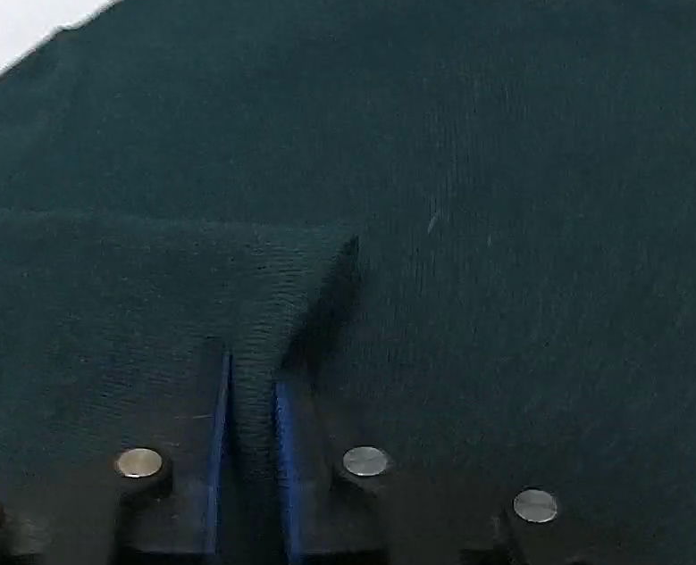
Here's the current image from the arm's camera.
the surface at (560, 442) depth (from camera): 12.1 cm
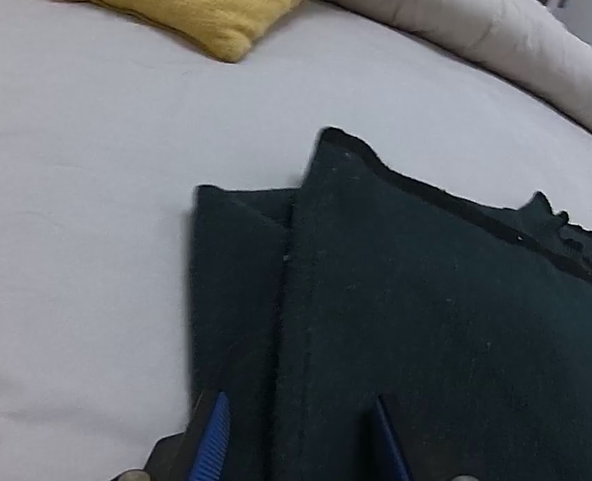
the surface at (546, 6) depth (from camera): 215.0 cm
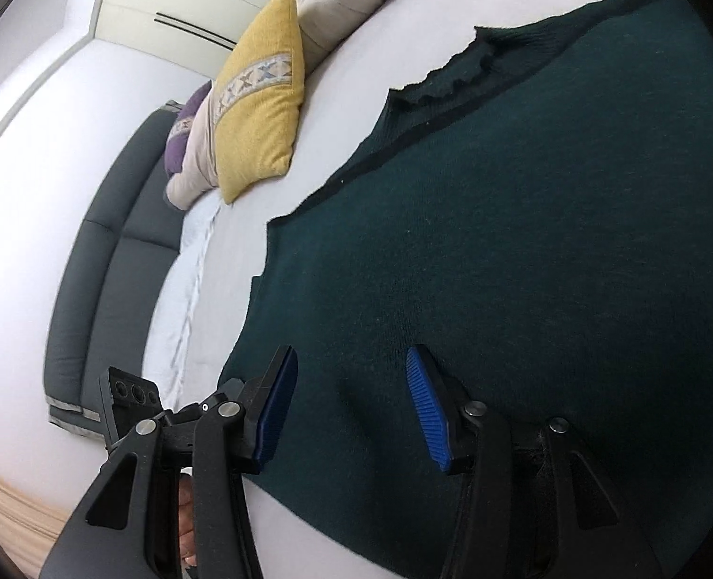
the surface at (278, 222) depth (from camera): 25.7 cm
